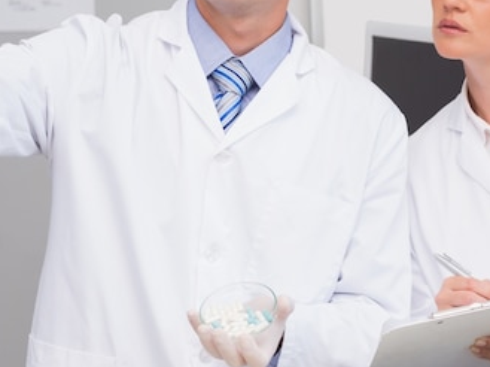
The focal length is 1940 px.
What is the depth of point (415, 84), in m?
2.983
